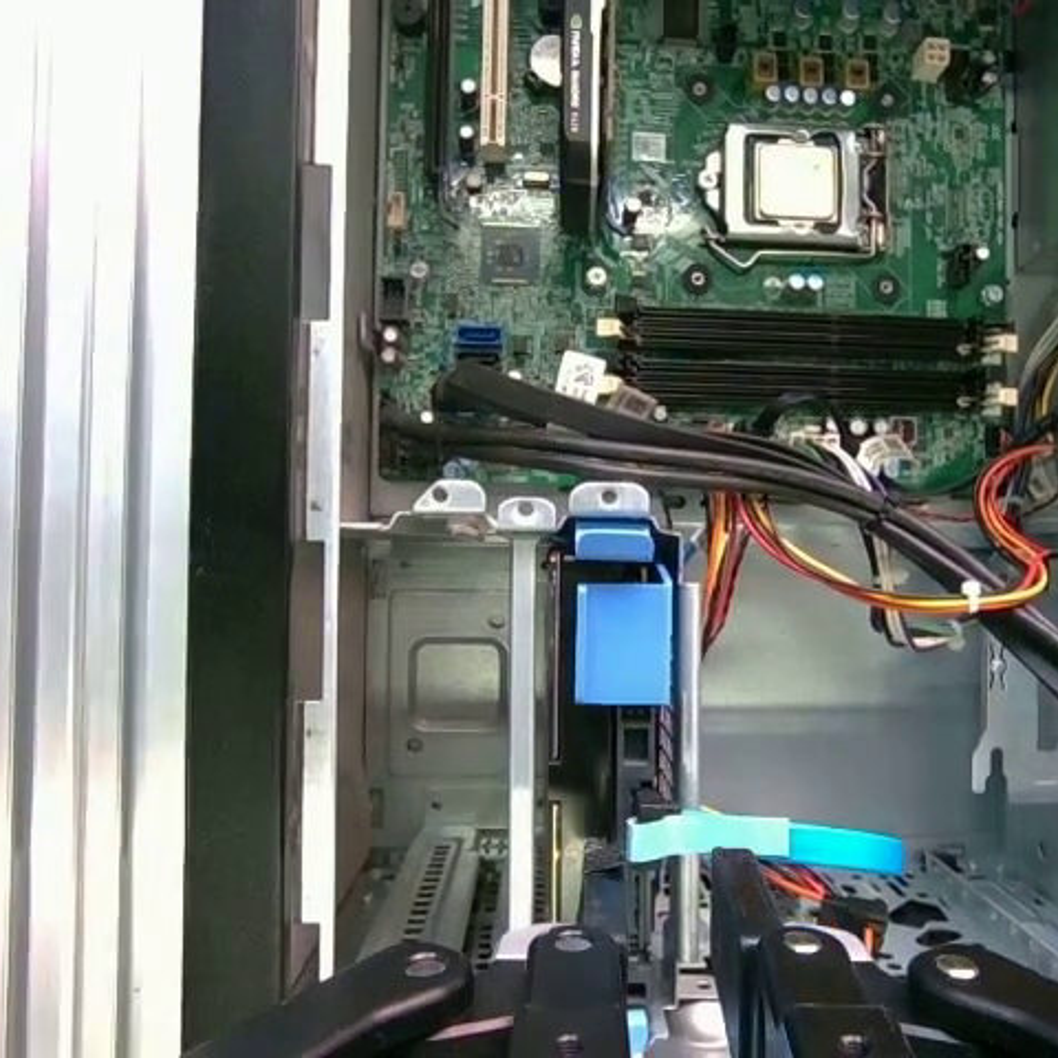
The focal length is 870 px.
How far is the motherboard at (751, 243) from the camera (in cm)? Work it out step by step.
Actual span ≈ 24.6 cm
Opposite edges: (378, 243), (1006, 243)
Span in pixels = 1006 - 378 = 628 px
Depth = focal length × actual span / span in pixels = 870 × 24.6 / 628 = 34.1 cm
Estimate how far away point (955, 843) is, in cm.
35.5
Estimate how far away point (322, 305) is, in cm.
17.3
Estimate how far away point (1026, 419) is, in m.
0.335
